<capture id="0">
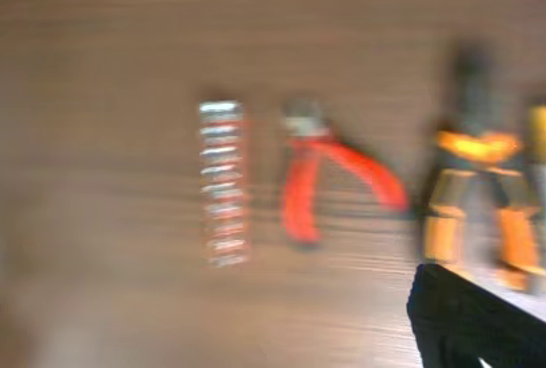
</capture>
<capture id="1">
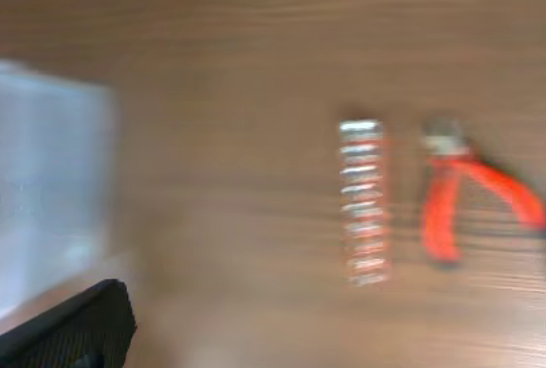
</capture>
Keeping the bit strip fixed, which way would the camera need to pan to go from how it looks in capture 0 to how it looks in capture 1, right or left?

left

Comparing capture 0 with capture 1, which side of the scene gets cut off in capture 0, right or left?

left

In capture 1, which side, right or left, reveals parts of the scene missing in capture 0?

left

